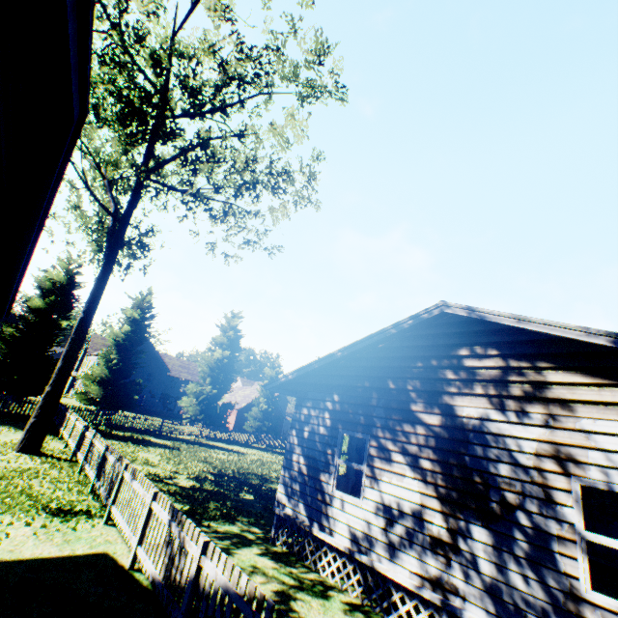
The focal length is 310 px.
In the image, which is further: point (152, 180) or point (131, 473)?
point (152, 180)

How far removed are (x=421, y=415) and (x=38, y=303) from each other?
91.7 feet

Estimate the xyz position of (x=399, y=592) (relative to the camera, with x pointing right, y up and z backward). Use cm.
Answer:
(182, -571, -622)

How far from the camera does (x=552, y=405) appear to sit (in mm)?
5547

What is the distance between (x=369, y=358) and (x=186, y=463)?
13.7 m

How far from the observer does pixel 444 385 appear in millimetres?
7035

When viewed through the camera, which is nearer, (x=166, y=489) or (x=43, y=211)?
(x=43, y=211)

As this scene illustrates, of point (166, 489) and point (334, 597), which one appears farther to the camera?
point (166, 489)

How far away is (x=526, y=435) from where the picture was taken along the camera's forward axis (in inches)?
222

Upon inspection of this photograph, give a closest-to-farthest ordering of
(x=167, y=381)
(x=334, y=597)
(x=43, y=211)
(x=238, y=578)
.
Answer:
(x=238, y=578)
(x=43, y=211)
(x=334, y=597)
(x=167, y=381)

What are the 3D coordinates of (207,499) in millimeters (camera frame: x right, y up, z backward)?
(-3779, -7074, -11461)

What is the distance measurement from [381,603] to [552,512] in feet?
14.3

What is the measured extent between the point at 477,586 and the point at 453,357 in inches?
162

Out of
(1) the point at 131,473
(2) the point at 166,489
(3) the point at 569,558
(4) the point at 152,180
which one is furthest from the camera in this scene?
(4) the point at 152,180

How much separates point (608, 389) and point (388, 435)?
168 inches

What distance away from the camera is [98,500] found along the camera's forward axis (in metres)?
9.35

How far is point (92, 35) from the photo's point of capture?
2.57 metres

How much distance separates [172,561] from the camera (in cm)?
531

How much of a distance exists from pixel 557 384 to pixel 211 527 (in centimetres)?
963

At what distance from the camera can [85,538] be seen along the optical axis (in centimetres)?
699

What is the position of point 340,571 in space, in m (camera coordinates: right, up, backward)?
(0.81, -6.77, -7.98)

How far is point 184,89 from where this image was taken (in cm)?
1330

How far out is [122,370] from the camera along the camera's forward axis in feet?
88.2
